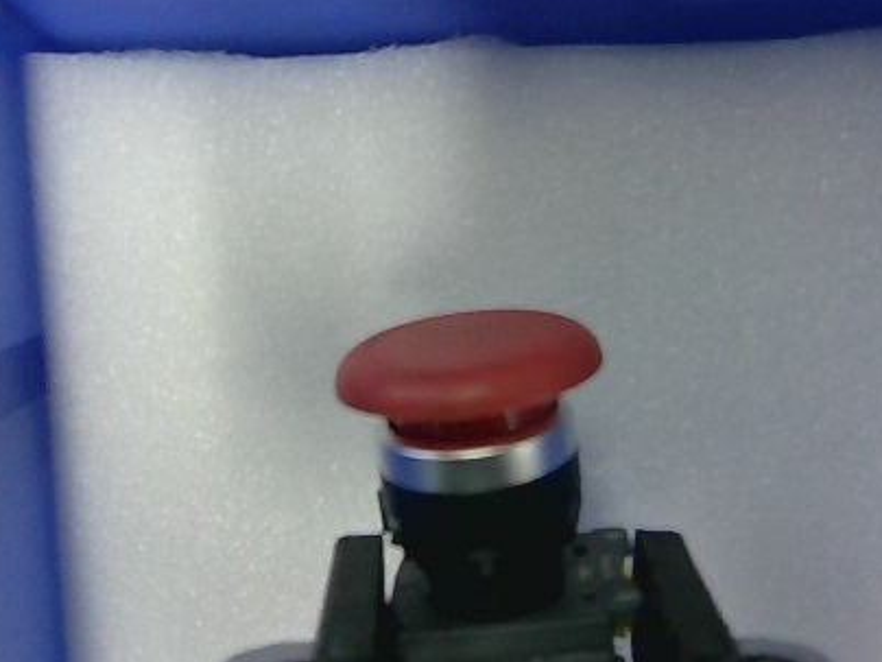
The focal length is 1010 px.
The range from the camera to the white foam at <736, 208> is 7 inches.
